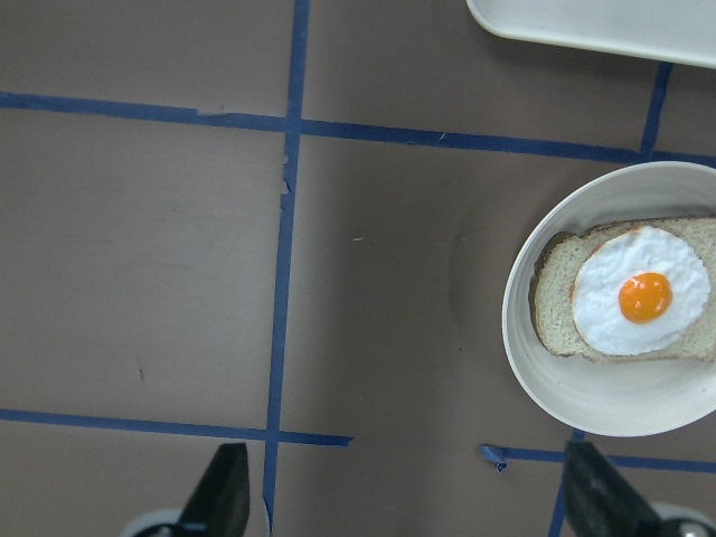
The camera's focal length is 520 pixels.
The plate at pixel x=647, y=397, relative to the gripper: left side or right side?
right

Lining up with the bread at pixel x=565, y=252 — what's the left/right and up/down move for the gripper, in centimeters? Positive means right and down.
+12.5, -4.8

How much farther forward along the gripper's pointing direction is the bread at pixel x=565, y=252 than the fingertips, in centimeters?
20.0

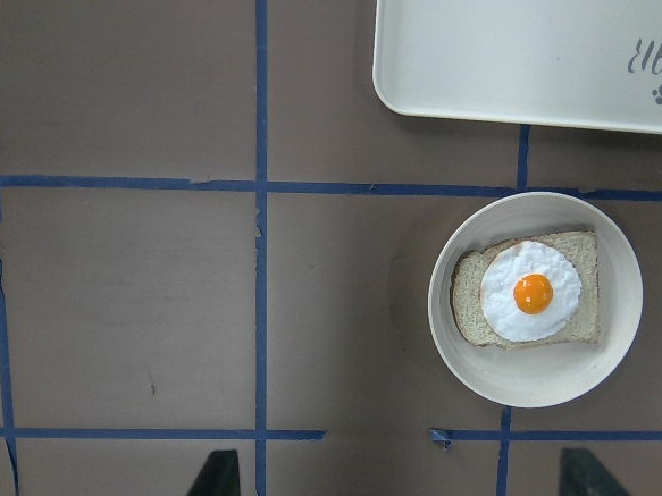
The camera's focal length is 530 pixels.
The bread at pixel x=576, y=244, relative to the gripper: left side or right side?
right

Lining up with the egg slice at pixel x=530, y=284 — what's the left/right and up/down move for the gripper, in centimeters? Count right and down as positive.
+14.4, -1.3

How much farther forward along the gripper's pointing direction is the egg slice at pixel x=530, y=284 than the fingertips, in centimeters?
31.7

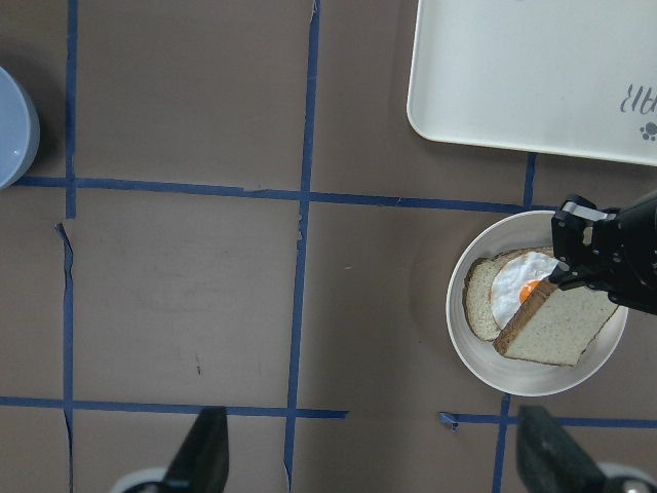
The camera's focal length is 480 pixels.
The egg slice at pixel x=520, y=274, relative to the gripper: left side or right side?
right

Lining up with the plate at pixel x=526, y=230 — what's the left/right and up/down move for the gripper, in centimeters? Use signs: + is right and down.
+19.2, -3.7

How much farther forward along the gripper's pointing direction is the bread at pixel x=557, y=323 than the fingertips, in centimeters?
29.4

